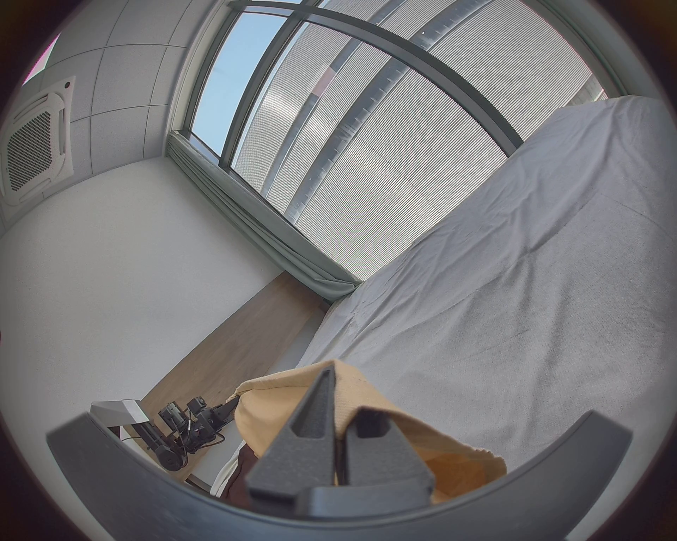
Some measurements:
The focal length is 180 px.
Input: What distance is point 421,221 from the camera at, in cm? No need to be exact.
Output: About 104 cm.
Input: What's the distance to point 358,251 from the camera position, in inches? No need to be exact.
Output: About 51 in.
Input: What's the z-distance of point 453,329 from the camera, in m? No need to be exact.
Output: About 0.31 m.
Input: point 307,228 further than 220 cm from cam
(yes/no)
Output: No.
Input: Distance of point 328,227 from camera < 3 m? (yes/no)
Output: Yes.
